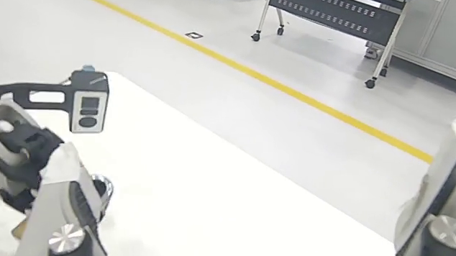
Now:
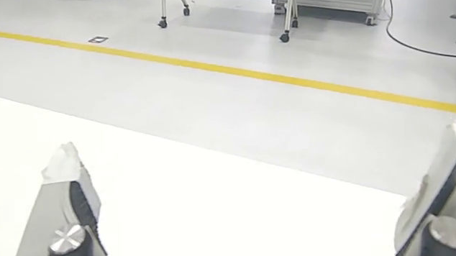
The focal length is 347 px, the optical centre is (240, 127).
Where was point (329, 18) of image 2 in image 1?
[420, 76]
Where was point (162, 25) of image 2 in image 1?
[255, 38]
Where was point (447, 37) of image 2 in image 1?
out of view
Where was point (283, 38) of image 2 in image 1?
[369, 84]
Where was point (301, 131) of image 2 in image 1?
[366, 184]
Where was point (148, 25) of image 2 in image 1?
[242, 34]
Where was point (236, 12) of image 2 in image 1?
[327, 45]
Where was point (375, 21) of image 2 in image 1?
out of view
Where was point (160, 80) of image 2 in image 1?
[238, 91]
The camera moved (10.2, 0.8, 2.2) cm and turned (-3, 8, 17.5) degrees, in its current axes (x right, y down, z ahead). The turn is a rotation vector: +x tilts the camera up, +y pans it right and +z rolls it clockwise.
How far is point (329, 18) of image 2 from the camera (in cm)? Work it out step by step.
In image 1: (420, 76)
Lens distortion: small
With the camera's turn undone = (420, 76) rotated by (3, -8, -17.5) degrees = (340, 18)
Shift in x = 340 - 329 = 11 px
Pixels from centre = 340 - 240 = 100 px
Depth = (focal length * move right - pixels from centre * move ahead) / shift = (347 * 10.2 - 100 * 2.2) / 11 = (3539.4 - 220) / 11 = 3319.4 / 11 = 301.8 cm
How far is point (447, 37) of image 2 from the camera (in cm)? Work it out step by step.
In image 1: out of view, so can't triangulate
Estimated depth ≈ 257.6 cm
